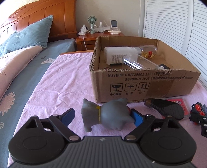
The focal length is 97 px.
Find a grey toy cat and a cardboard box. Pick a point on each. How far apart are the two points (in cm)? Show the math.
Grey toy cat: at (108, 116), depth ≈ 12.1 cm
Cardboard box: at (148, 84), depth ≈ 15.3 cm
Offset in the image plane ≈ 8.4 cm
Depth offset = 15.3 - 12.1 = 3.2 cm
Distance = √(offset in the image plane² + depth offset²) = √(8.4² + 3.2²) = 9.0 cm
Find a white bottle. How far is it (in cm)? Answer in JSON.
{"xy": [119, 56], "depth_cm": 23.1}
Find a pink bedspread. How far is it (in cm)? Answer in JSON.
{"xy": [62, 82], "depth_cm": 24.4}
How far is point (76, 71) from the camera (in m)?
0.278
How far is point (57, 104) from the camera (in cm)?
19.1
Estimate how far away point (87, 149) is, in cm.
4.8
